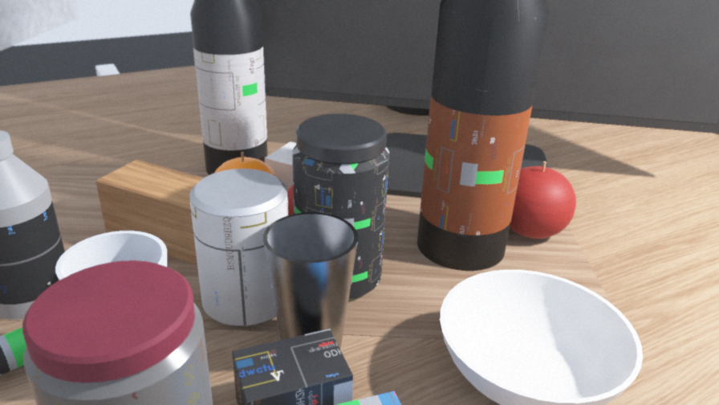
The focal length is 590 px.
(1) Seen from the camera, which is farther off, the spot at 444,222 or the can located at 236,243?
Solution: the spot at 444,222
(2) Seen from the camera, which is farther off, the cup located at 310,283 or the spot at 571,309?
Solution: the spot at 571,309
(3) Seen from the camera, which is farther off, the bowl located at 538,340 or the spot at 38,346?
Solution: the bowl located at 538,340
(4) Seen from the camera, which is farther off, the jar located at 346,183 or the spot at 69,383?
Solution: the jar located at 346,183
